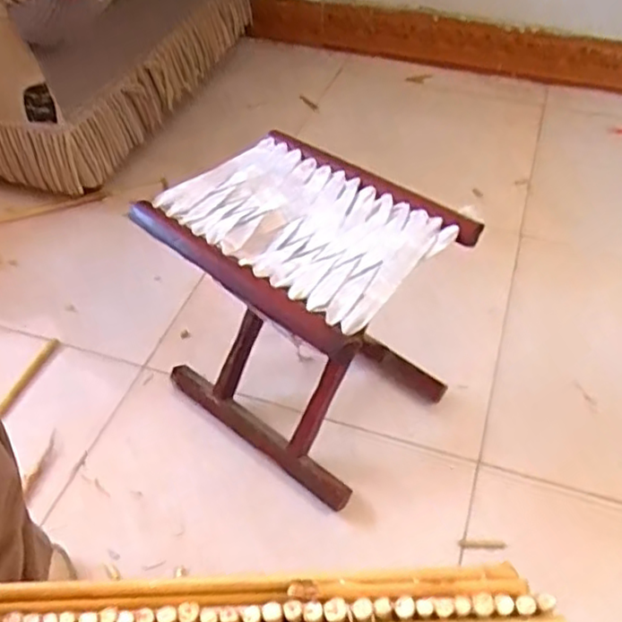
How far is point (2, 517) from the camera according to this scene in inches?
19.42

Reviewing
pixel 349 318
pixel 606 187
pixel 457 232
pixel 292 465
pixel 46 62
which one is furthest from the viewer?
pixel 606 187

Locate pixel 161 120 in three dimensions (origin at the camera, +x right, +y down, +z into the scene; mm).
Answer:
(-295, -377, 1294)

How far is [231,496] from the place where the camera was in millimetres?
829

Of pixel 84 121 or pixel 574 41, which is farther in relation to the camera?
pixel 574 41

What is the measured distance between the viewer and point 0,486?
49.4cm

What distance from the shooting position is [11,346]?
1.02 meters

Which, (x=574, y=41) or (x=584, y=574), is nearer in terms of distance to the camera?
(x=584, y=574)

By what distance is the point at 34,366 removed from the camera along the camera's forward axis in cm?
98.7

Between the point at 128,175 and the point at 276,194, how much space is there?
588 millimetres

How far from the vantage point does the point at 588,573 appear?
755 millimetres

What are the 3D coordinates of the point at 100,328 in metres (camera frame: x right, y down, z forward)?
(-0.345, 0.029, 1.073)

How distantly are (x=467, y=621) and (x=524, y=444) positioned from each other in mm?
621

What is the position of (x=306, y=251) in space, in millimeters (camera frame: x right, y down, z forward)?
(-4, -63, 691)

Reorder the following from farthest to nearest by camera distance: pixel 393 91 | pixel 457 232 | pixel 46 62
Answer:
pixel 393 91
pixel 46 62
pixel 457 232

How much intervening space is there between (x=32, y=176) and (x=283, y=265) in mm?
819

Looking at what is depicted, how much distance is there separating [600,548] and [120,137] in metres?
1.02

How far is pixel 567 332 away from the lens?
97.4 centimetres

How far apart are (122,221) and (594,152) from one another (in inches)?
35.36

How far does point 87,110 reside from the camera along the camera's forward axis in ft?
3.56

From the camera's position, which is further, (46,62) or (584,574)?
(46,62)

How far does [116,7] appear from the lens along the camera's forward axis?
99.1cm

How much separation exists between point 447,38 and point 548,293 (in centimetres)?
64.6
